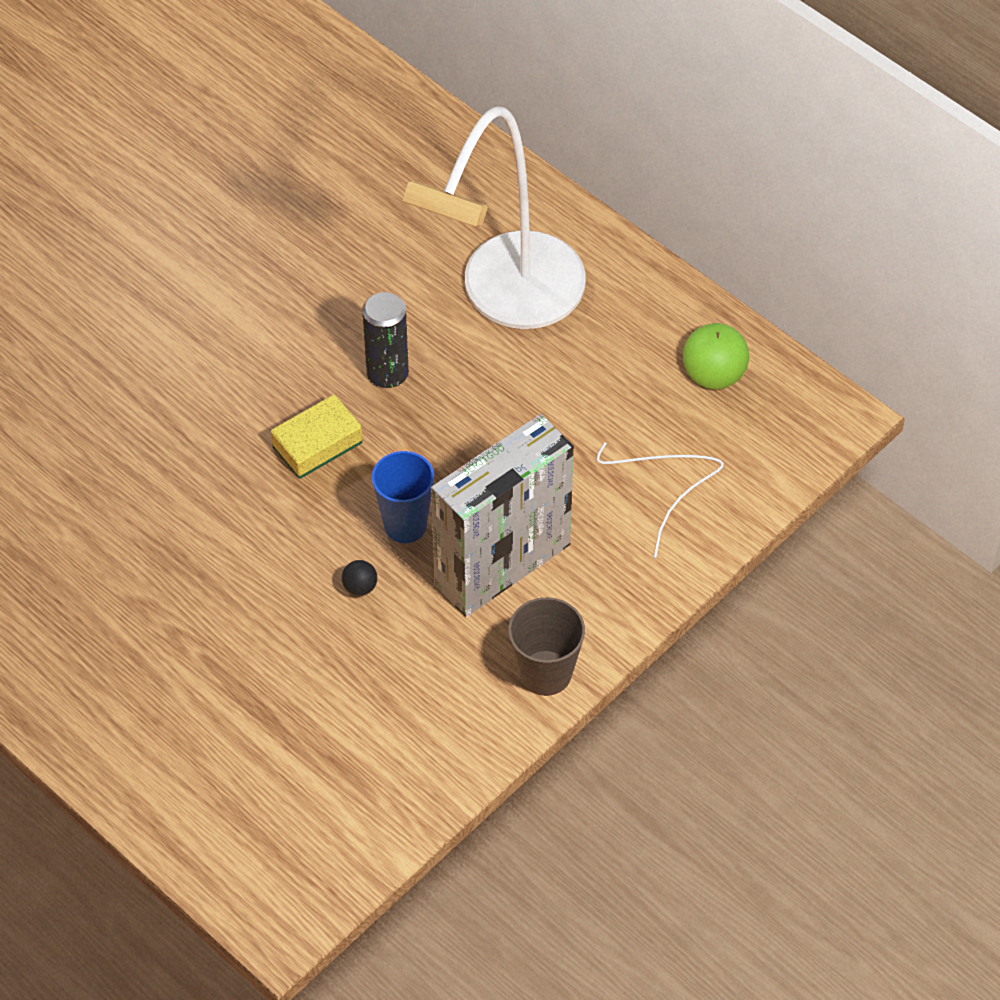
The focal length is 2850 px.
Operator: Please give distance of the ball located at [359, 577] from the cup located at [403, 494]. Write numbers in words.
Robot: thirteen centimetres
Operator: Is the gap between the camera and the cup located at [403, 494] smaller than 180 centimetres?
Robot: no
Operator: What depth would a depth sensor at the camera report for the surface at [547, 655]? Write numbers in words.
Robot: three hundred thirty-two centimetres
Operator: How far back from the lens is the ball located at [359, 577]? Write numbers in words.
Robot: three hundred thirty-four centimetres
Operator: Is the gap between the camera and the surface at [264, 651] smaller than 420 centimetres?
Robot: yes
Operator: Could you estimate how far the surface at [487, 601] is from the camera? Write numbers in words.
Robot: three hundred thirty-seven centimetres
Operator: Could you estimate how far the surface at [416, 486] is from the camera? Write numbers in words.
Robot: three hundred forty centimetres
